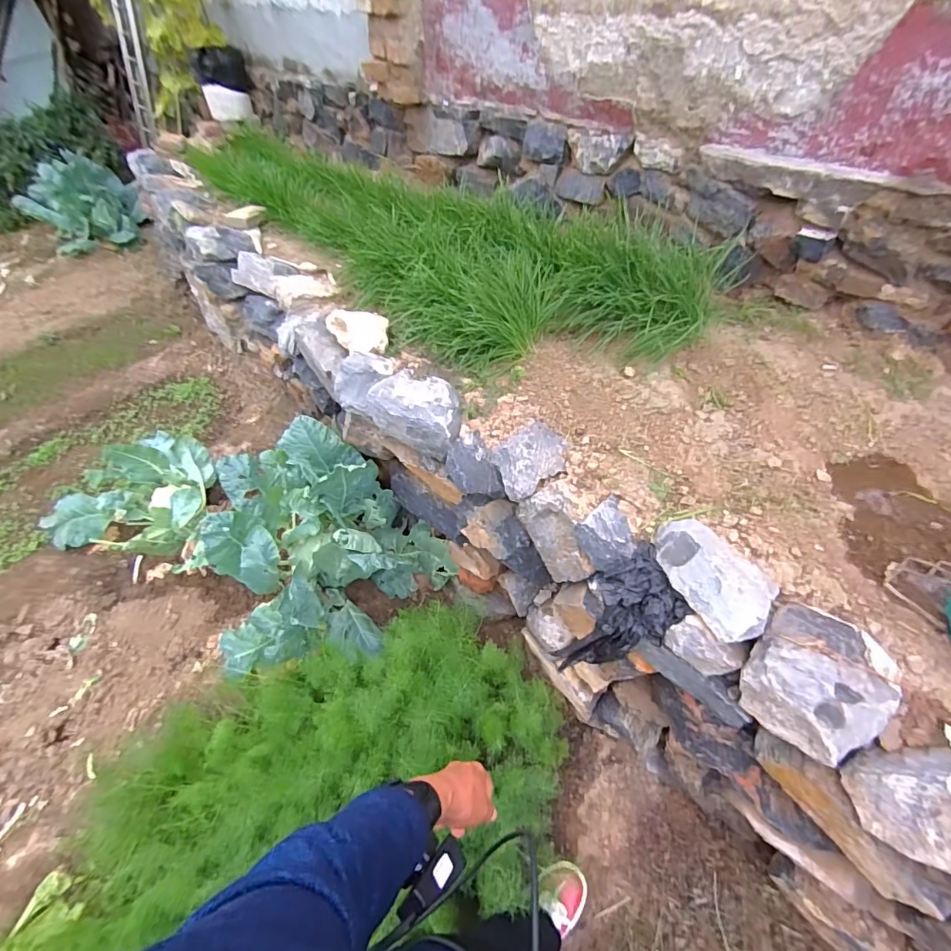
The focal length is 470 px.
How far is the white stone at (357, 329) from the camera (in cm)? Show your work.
Opposite edges: (325, 325), (388, 330)
Physical span ≈ 18.4 cm
Span in pixels = √((388 - 325)² + (330 - 325)²) = 63 px
Distance from the camera = focal length · physical span / span in pixels = 470 · 18.4 / 63 = 137.3 cm
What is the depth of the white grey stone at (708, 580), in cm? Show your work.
Opposite edges: (668, 523), (763, 633)
Physical span ≈ 25.3 cm
Span in pixels = √((763 - 668)² + (633 - 523)²) = 145 px
Distance from the camera = focal length · physical span / span in pixels = 470 · 25.3 / 145 = 82.0 cm
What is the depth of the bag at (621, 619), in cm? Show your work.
Opposite edges: (557, 667), (670, 583)
Physical span ≈ 27.2 cm
Span in pixels = √((670 - 557)² + (667 - 583)²) = 141 px
Distance from the camera = focal length · physical span / span in pixels = 470 · 27.2 / 141 = 90.7 cm
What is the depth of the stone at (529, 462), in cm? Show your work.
Opposite edges: (504, 489), (567, 443)
Physical span ≈ 17.6 cm
Span in pixels = √((567 - 504)² + (489 - 443)²) = 78 px
Distance from the camera = focal length · physical span / span in pixels = 470 · 17.6 / 78 = 106.1 cm
